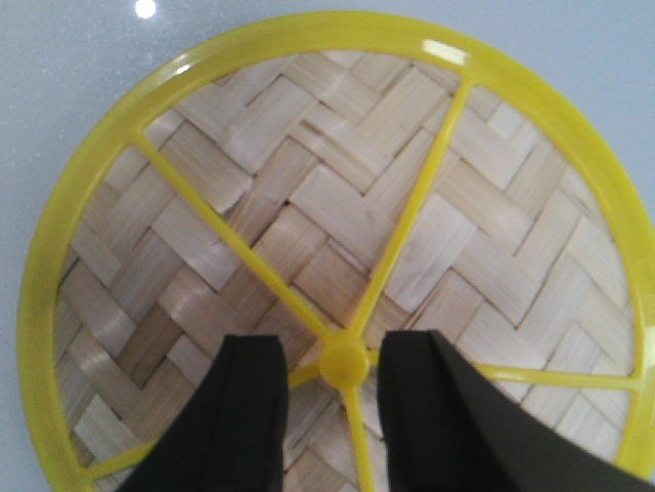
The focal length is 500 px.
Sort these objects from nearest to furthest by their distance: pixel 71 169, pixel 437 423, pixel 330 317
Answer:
pixel 437 423 → pixel 330 317 → pixel 71 169

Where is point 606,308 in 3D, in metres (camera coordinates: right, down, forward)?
(0.092, 0.024, 0.165)

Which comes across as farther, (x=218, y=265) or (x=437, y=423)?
(x=218, y=265)

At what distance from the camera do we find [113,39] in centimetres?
19.5

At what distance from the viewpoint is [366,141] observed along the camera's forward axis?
0.162m

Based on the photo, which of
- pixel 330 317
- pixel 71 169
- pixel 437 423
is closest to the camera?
pixel 437 423

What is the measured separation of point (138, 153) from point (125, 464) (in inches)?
3.96

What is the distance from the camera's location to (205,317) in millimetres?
155

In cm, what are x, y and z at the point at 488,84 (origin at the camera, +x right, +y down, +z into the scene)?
(5.5, -5.0, 17.0)

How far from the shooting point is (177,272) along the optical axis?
15.9cm

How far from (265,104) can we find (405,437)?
4.60 inches

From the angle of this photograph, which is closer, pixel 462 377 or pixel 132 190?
pixel 462 377

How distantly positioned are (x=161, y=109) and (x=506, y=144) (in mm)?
115

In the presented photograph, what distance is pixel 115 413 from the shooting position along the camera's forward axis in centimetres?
16.3

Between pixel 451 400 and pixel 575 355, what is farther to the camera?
pixel 575 355

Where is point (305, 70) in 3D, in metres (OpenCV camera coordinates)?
(-0.006, -0.055, 0.169)

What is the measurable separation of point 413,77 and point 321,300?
3.18 inches

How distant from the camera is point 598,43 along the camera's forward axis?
0.194 meters

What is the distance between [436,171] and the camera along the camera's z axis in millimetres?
161

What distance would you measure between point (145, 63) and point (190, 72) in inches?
1.32

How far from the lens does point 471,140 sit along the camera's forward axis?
16.5 cm

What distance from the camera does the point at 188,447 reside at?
77 mm

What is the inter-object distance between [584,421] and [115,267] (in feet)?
0.522
